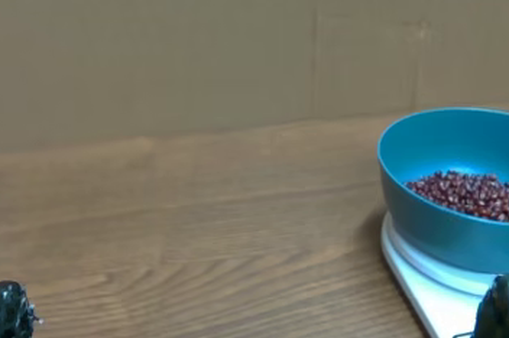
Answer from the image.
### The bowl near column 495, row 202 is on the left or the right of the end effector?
right

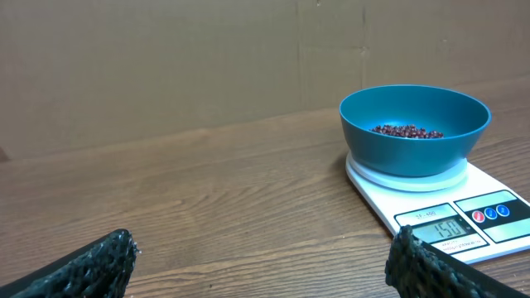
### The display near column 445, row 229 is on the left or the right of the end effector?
right

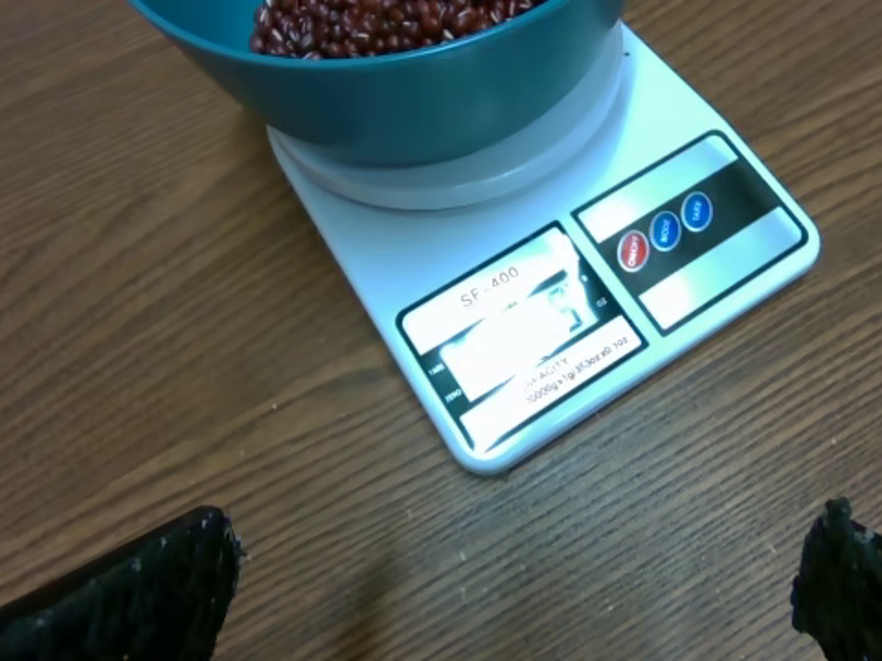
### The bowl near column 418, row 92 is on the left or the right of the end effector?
left

